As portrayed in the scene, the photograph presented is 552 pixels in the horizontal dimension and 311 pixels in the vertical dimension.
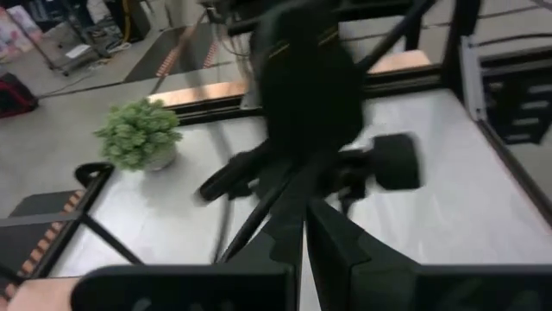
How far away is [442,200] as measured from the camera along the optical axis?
0.415 metres

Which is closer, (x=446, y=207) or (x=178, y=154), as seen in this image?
(x=446, y=207)

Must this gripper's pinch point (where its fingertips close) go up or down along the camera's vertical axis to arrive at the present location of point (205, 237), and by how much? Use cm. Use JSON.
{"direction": "down", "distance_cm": 10.9}

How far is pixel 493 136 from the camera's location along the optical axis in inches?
18.36

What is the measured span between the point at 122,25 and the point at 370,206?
14.546 ft

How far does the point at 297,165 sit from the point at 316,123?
0.027 metres

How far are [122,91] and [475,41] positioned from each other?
323.6 centimetres

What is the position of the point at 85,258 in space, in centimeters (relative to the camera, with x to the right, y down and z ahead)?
(-32.6, 17.0, 46.8)

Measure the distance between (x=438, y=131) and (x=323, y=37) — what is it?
1.500 feet

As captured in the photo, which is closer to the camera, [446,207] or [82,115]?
[446,207]

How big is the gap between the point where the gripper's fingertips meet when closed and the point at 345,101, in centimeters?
7.0

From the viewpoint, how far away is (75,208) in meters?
0.542

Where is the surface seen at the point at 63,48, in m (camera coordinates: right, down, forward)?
(-3.060, -1.552, 3.929)

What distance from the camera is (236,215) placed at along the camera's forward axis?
18.57 inches

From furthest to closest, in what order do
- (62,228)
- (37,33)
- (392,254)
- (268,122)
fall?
(37,33)
(62,228)
(268,122)
(392,254)

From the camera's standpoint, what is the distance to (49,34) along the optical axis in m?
3.897

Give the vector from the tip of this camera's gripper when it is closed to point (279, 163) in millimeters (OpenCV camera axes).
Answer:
(-10, -16, 54)

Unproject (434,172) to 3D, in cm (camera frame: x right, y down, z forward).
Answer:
(25.2, 2.3, 45.0)

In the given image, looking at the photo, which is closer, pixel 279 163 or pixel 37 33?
pixel 279 163

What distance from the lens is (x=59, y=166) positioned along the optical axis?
7.350 ft

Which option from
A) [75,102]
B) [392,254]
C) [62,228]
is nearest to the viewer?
[392,254]

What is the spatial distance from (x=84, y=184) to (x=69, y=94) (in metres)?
3.358

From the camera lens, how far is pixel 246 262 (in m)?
0.058

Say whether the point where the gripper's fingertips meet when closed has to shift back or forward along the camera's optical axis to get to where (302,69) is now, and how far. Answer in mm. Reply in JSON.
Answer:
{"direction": "forward", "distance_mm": 34}

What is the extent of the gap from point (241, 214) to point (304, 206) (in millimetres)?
390

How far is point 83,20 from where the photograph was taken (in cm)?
373.1

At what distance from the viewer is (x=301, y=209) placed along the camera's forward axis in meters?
0.092
